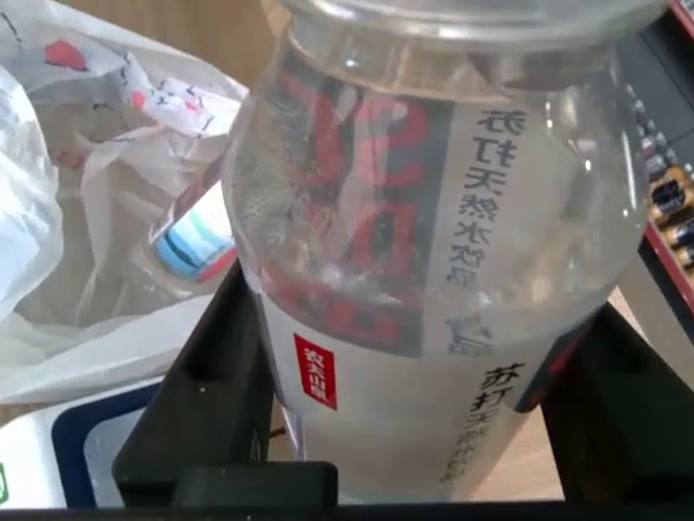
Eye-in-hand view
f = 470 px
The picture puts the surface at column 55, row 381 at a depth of 21.4 cm.
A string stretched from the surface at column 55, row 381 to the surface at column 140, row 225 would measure 17.3 cm.
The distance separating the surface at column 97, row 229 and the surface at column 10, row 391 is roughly 15.6 cm.
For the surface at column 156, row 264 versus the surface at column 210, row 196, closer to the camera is the surface at column 210, row 196.
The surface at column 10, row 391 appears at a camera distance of 20.5 cm.
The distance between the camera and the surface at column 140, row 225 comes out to 36.4 cm.
